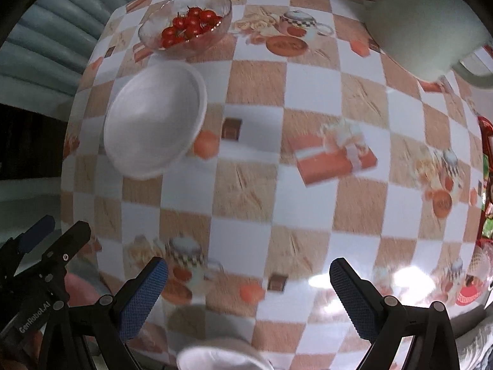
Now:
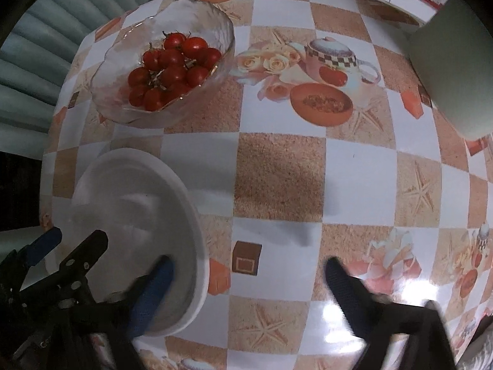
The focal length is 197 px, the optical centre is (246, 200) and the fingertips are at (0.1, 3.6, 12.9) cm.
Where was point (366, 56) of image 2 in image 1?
[325, 21]
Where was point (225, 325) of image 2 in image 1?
[211, 189]
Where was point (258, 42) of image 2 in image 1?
[249, 14]
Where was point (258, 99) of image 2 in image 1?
[246, 44]
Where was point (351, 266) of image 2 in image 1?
[308, 138]
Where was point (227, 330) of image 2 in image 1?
[212, 194]
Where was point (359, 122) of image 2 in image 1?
[311, 55]
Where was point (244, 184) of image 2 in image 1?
[233, 85]
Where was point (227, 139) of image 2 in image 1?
[225, 63]
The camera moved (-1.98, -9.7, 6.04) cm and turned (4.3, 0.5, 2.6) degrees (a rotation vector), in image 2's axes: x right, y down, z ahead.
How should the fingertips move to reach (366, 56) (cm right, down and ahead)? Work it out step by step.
In image 1: (325, 21)
Lens distortion: too large to triangulate
Estimated depth ≈ 11.9 cm
Right of the camera ≈ 11.2 cm
Down from the camera ≈ -13.4 cm
Offset = (right, down, depth) - fingertips = (11.2, -13.4, 11.9) - (0.1, 3.6, 12.9) = (11.1, -17.0, -1.0) cm
Between the fingers? no
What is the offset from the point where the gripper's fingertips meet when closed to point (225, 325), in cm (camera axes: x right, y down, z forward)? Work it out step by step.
In image 1: (211, 189)
Lens distortion: too large to triangulate
Estimated depth ≈ 13.3 cm
Right of the camera ≈ -1.7 cm
Down from the camera ≈ 9.9 cm
Offset = (right, down, depth) - fingertips = (-1.7, 9.9, 13.3) - (0.1, 3.6, 12.9) = (-1.8, 6.3, 0.4) cm
Between the fingers? no
